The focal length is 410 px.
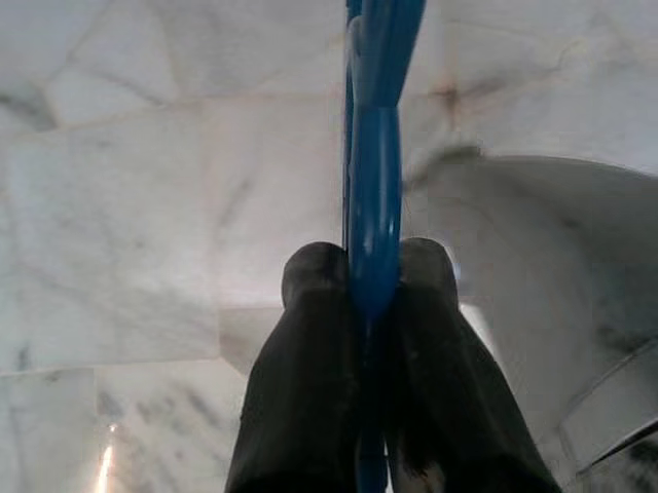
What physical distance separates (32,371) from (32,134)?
411 millimetres

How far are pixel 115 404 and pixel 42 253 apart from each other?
0.934 feet

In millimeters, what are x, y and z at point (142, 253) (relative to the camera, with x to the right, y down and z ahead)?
(-293, 9, 657)

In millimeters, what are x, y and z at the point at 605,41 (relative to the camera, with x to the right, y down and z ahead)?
(374, -277, 552)

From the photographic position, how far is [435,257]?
0.09 m

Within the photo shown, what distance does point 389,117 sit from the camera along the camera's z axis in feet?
0.23

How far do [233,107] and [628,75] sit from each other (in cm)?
54.6

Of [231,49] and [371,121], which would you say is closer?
[371,121]

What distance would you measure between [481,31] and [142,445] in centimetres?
85.6

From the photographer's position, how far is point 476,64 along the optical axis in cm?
56.3

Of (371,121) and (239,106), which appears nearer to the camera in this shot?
(371,121)

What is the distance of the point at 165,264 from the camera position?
658mm

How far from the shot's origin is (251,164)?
609 mm

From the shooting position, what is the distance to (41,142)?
2.053ft

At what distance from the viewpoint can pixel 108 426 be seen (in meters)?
0.73

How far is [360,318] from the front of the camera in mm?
75

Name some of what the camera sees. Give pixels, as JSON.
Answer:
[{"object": "blue hanger", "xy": [374, 155]}]

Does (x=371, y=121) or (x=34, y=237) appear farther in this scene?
(x=34, y=237)
